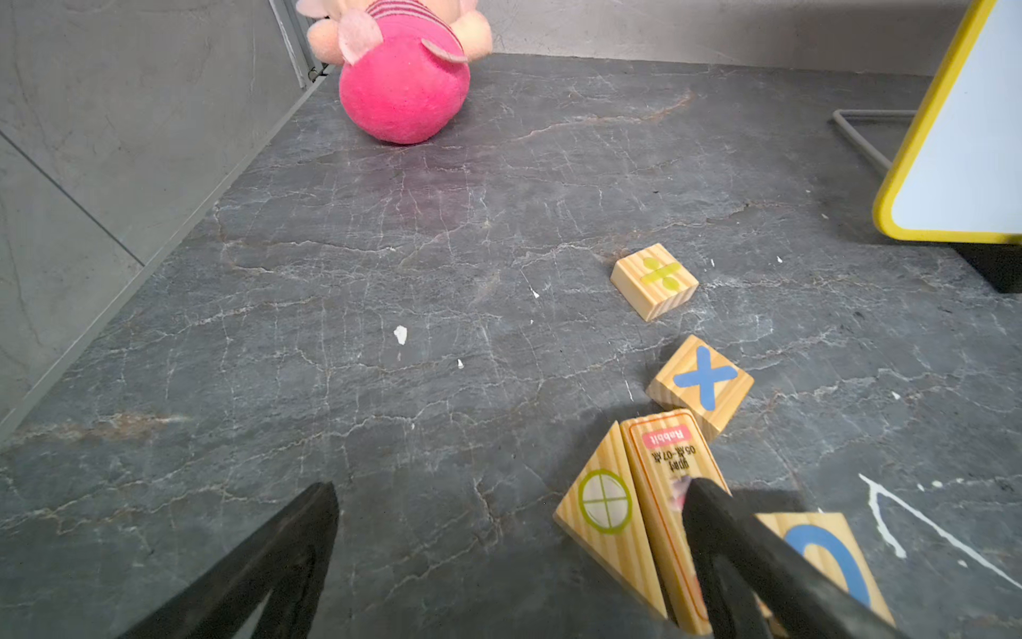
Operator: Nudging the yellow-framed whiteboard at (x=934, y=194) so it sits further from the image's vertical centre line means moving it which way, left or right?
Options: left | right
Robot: right
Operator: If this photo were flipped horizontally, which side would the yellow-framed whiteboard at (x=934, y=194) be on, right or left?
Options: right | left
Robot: left
